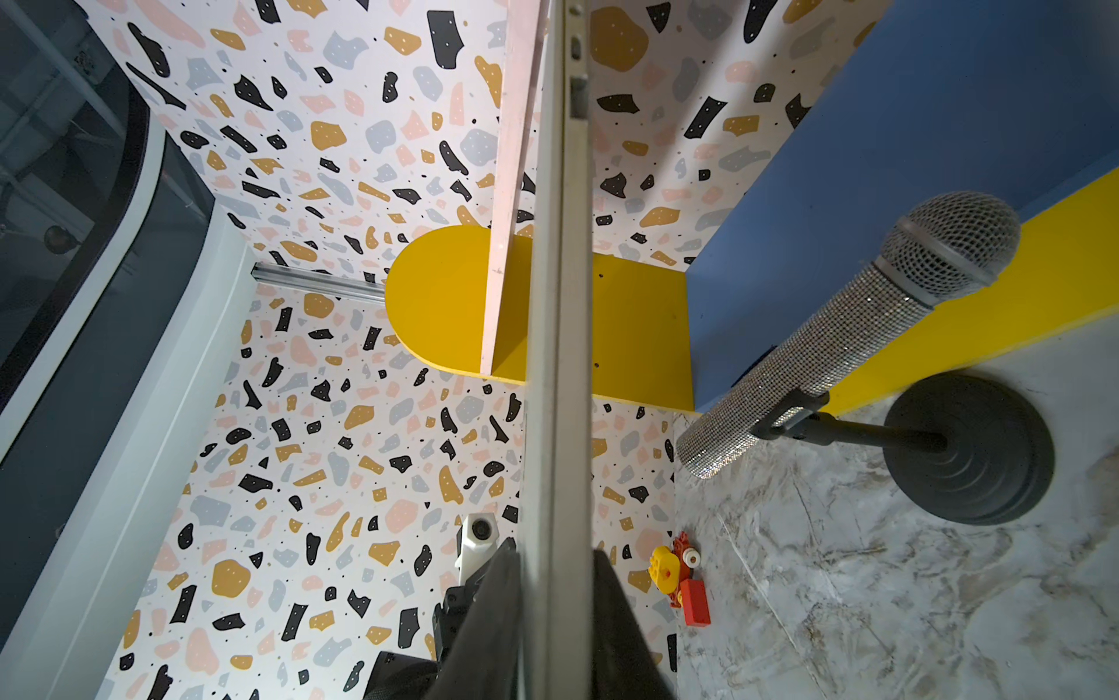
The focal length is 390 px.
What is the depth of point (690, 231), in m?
0.64
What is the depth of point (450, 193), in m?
0.62
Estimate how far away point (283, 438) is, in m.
0.78
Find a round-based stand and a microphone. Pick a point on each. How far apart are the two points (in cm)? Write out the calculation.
Round-based stand: at (981, 482), depth ≈ 29.5 cm
Microphone: at (950, 246), depth ≈ 18.7 cm
Gap in the image plane ≈ 19.3 cm
Depth gap = 29.5 − 18.7 = 10.8 cm
Total distance = √(gap in the image plane² + depth gap²) = √(19.3² + 10.8²) = 22.1 cm
